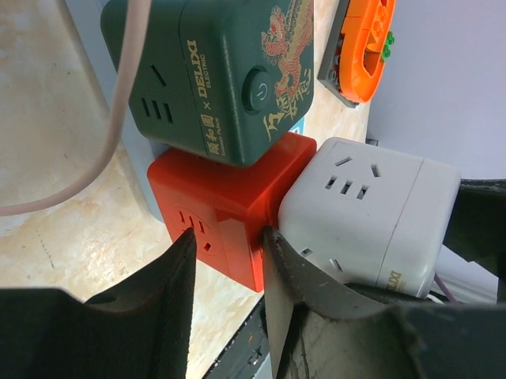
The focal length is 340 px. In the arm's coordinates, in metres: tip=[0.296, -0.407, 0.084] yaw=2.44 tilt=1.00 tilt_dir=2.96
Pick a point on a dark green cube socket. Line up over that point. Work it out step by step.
Dark green cube socket: pixel (221, 71)
Going straight down, the gripper lands at: (230, 233)
Offset right in the picture ~ -0.020 m
Offset up in the picture ~ 0.070 m
Picture right, in the arm's axes = (cos(yaw), sin(yaw)) = (cos(2.44), sin(2.44)) = (-0.764, 0.645)
Picture up, in the arm's axes = (-sin(yaw), cos(yaw)) = (-0.645, -0.764)
Move = offset right * picture right + offset up * picture up = -0.020 * (-0.764, 0.645) + 0.070 * (-0.645, -0.764) = (-0.030, -0.066) m
Target = tip + move = (0.296, -0.407) + (-0.030, -0.066) = (0.266, -0.473) m
Length of the move = sqrt((-0.030)**2 + (-0.066)**2) = 0.072 m
Lined up before the move (within 0.02 m)? 0.072 >= 0.02, so no
